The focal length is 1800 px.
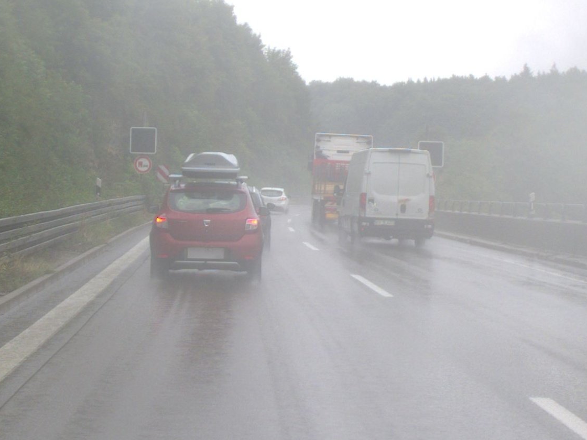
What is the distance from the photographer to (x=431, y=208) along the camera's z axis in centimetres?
4529

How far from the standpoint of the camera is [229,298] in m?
26.3

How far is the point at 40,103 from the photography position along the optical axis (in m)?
42.6

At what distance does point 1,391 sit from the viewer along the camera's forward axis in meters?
12.6

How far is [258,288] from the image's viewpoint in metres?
26.3

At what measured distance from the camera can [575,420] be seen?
38.9 ft

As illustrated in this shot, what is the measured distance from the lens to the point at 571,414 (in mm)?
12268

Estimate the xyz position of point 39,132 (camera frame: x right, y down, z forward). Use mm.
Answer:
(-6045, -2063, 42609)

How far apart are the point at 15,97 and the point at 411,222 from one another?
1120 cm

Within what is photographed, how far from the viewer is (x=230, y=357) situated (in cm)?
2621

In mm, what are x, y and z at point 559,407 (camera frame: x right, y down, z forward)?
(1852, 1300, 12512)

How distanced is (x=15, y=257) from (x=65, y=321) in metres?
3.52

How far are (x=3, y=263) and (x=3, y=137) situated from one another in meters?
14.5

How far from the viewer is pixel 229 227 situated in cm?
2620

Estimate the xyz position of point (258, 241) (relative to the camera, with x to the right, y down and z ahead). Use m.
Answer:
(-0.52, 0.31, 26.29)

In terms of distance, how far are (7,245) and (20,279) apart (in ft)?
12.0

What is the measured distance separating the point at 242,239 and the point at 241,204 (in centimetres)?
54
